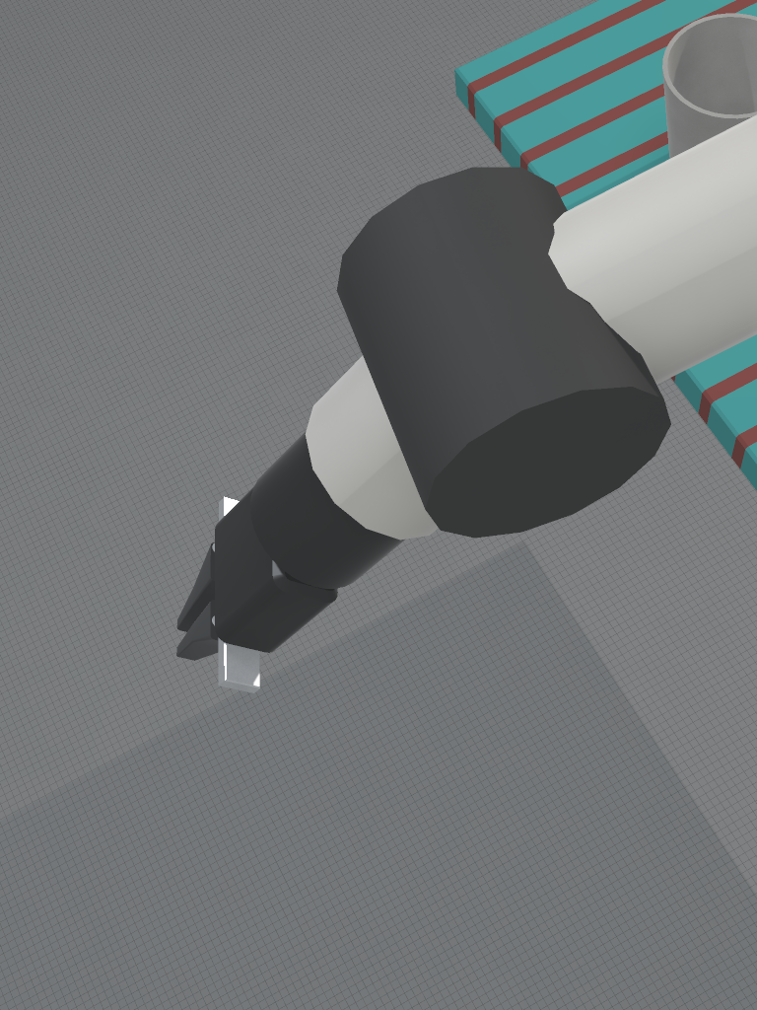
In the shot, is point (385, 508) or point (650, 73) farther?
point (650, 73)

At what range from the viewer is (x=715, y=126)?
90.8 cm

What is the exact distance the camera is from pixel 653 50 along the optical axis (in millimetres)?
1056

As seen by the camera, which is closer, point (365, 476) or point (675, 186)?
point (675, 186)

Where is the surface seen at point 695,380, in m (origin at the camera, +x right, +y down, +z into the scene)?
(0.199, -0.078, 0.934)

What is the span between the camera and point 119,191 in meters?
2.12

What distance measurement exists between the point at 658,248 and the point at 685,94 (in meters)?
0.56

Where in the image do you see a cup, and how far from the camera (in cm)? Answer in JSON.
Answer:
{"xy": [710, 79], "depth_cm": 97.2}

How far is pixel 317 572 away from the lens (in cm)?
54.6

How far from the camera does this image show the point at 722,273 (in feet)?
1.49

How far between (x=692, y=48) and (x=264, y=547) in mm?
556

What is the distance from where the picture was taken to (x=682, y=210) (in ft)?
1.49

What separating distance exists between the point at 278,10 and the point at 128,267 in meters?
0.50

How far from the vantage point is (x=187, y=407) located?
1950 mm

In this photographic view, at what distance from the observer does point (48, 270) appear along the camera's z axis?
2.07 m

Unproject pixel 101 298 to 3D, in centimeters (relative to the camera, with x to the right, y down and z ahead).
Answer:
(-38.1, -28.3, 204.3)

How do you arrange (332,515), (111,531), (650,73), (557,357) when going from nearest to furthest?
(557,357) < (332,515) < (650,73) < (111,531)

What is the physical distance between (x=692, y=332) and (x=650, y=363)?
1.6 cm
